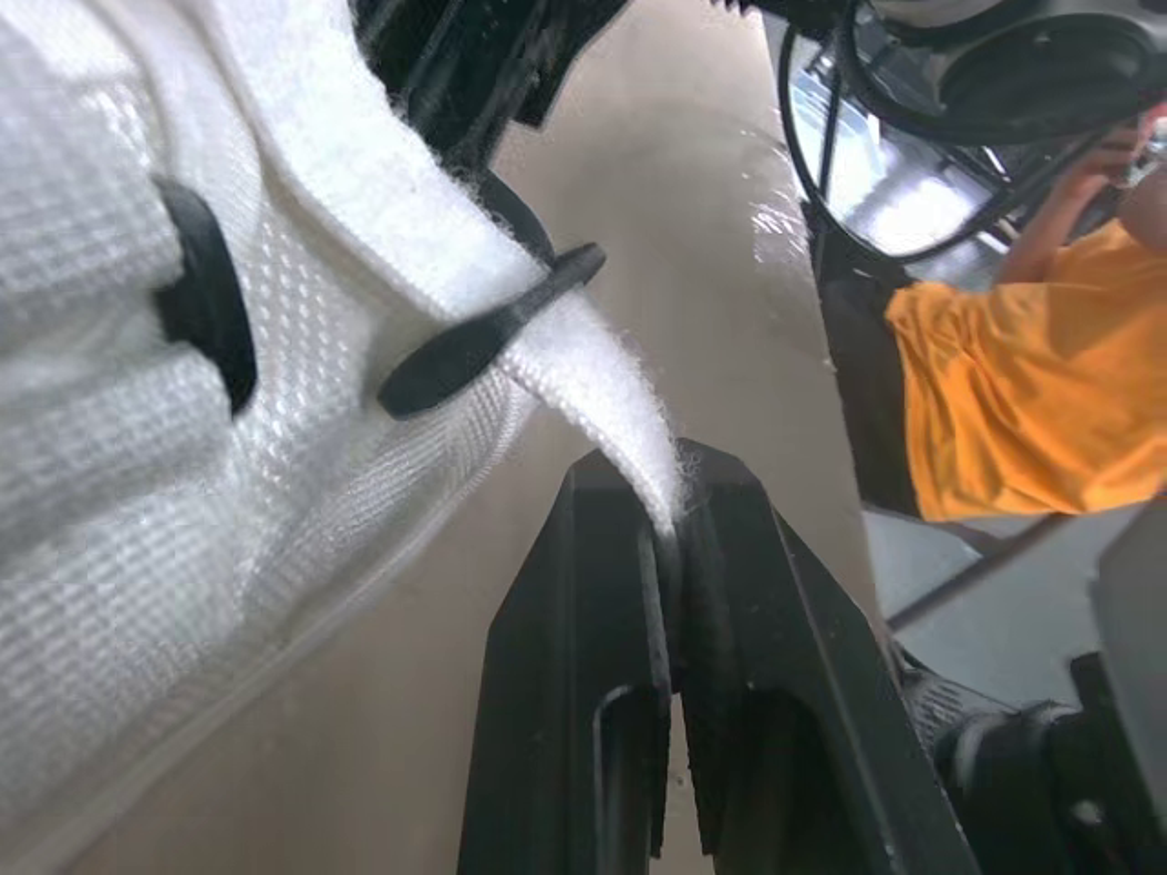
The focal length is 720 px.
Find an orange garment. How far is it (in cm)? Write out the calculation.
Pixel: (1034, 381)
Edges: (1025, 283), (1060, 511)
Apparent size = sqrt((1060 - 1025)^2 + (511 - 283)^2) = 231 px
True size: about 27.7 cm
Depth = focal length * true size / apparent size = 720 * 27.7 / 231 = 86.3 cm
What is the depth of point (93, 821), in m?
0.074
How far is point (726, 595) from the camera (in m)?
0.064
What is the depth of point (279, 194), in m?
0.060
